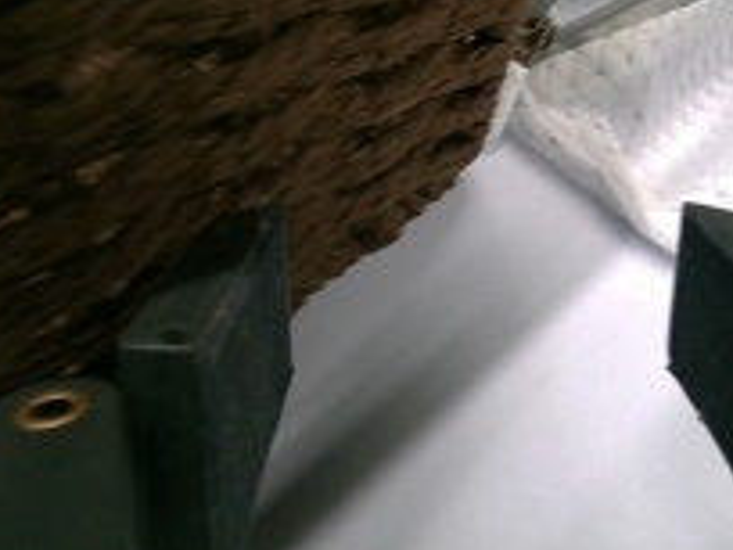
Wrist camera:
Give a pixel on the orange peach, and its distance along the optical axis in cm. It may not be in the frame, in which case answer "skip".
skip
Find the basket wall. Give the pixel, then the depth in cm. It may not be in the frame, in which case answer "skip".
(88, 23), 7.3 cm
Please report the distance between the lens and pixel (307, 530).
12.2 cm
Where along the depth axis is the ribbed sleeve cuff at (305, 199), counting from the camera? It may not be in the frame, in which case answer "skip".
skip
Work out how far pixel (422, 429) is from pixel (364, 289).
2.8 cm
